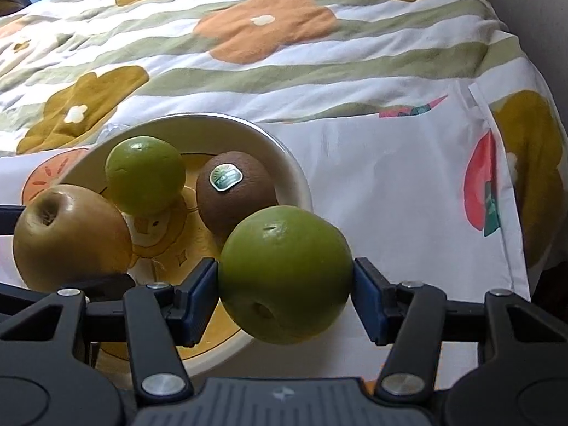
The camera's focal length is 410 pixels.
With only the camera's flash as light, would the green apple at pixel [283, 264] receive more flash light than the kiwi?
yes
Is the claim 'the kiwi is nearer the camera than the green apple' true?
no
